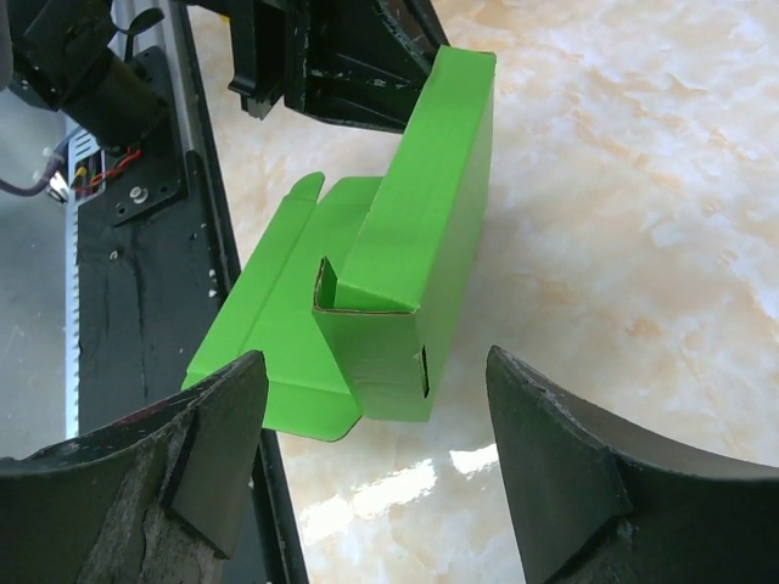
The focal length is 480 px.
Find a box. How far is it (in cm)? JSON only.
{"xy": [402, 280], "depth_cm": 13.3}
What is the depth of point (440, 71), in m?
0.181
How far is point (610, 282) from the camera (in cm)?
25.5
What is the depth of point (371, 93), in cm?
20.8
